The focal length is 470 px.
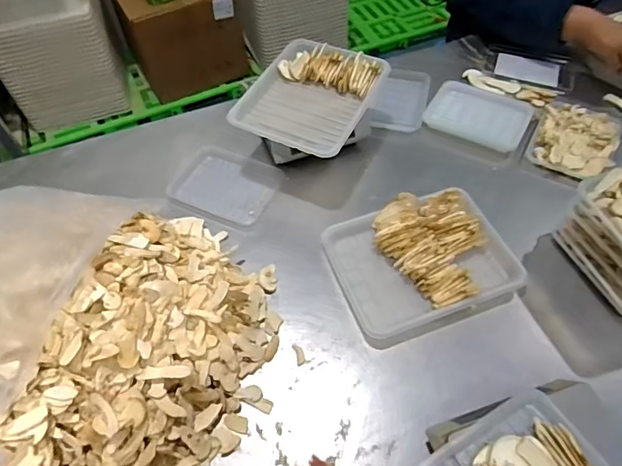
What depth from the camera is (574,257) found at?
0.72 metres

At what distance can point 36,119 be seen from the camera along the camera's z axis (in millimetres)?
1932

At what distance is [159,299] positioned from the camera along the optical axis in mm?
614

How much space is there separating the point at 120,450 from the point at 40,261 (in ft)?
0.82

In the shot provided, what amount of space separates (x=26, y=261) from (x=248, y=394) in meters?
0.33

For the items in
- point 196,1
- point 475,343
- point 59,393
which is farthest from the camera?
point 196,1

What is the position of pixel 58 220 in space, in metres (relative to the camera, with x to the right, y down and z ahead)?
(-0.346, -0.017, 0.642)

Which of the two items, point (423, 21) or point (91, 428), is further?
point (423, 21)

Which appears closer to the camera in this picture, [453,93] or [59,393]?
[59,393]

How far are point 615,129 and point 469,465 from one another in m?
0.71

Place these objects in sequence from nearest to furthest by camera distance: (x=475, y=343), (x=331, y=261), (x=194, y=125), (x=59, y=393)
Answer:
(x=59, y=393), (x=475, y=343), (x=331, y=261), (x=194, y=125)

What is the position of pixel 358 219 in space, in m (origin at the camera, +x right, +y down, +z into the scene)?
(0.080, -0.023, 0.791)

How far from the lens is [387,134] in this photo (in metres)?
0.95

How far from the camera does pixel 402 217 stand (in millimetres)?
767

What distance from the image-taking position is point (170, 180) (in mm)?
863

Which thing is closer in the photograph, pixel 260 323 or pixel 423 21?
pixel 260 323

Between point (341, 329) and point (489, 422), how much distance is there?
0.24 metres

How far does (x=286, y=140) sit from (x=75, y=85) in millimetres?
1525

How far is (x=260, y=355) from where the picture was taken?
0.66 metres

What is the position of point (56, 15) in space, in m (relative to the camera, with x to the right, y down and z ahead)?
(-0.943, -0.804, 1.738)

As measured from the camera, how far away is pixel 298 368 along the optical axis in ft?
2.16

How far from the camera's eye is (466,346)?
0.67 metres

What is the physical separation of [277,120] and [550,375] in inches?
22.20
